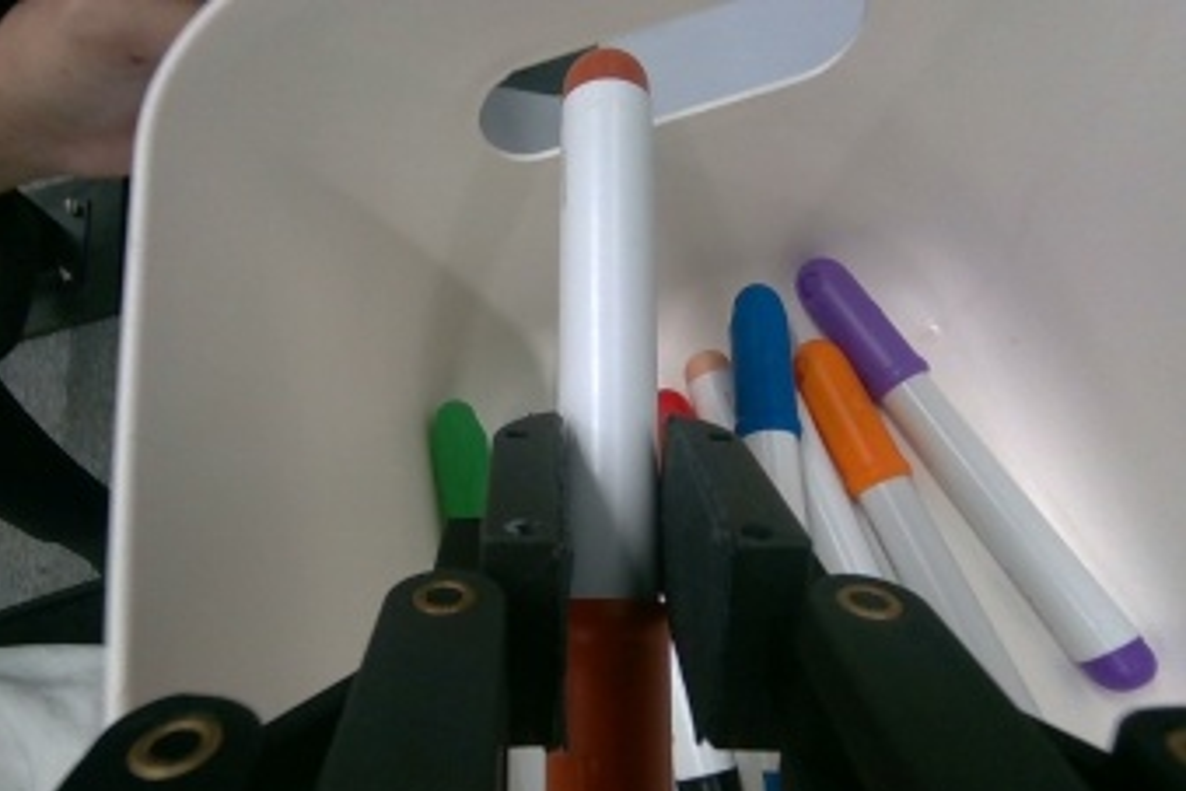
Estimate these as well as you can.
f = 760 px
**Question:** How wide is the magenta marker at column 1093, row 631 from the gripper's point of view?
**Answer:** 1.4 cm.

**Question:** Which one's nearer, the magenta-capped marker at column 841, row 306 or the magenta marker at column 1093, row 631?
**Answer:** The magenta marker.

**Question:** Please, the length of the magenta marker at column 1093, row 631?
**Answer:** 13.3 cm.

